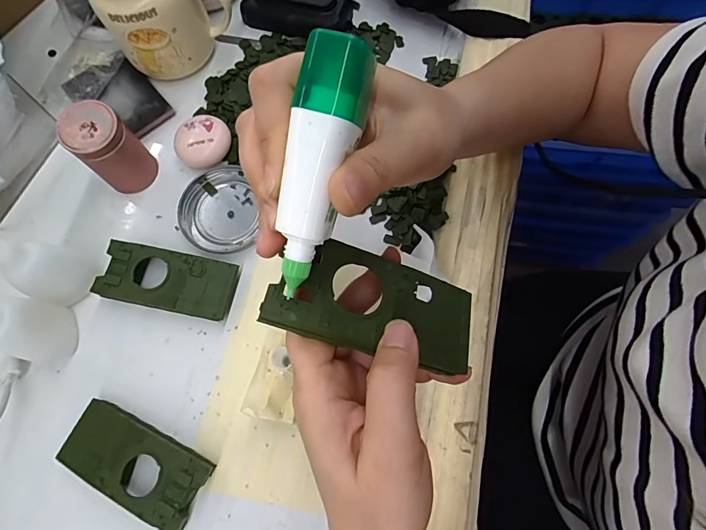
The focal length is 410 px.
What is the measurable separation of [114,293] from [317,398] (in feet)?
0.739

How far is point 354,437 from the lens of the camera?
0.570ft

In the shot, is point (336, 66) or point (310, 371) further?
point (310, 371)

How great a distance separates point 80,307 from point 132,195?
10.5 centimetres

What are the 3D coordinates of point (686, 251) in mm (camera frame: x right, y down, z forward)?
(230, -10, 283)

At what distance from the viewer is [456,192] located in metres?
0.343

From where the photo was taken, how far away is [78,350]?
32.1cm

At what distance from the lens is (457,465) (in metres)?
0.284

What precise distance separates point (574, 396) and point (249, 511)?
30.0 cm

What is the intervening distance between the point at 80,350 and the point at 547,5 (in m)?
0.942

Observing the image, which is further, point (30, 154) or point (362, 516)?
point (30, 154)

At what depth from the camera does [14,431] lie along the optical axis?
11.95 inches

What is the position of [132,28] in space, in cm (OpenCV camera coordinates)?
(-18.2, -19.5, 33.9)

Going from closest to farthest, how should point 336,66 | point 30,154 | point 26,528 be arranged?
point 336,66
point 26,528
point 30,154

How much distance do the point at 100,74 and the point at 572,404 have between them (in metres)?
0.549

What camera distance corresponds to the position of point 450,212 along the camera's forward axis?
34.0 centimetres

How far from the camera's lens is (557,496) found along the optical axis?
40.6 centimetres

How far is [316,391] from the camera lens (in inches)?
7.06

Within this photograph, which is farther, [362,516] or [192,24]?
[192,24]

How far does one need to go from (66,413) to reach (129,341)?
64 mm

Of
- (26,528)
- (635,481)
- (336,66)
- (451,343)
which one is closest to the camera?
(336,66)

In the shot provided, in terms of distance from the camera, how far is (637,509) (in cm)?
24.5

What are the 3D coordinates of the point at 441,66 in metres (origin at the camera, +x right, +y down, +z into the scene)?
(0.084, -0.188, 0.389)
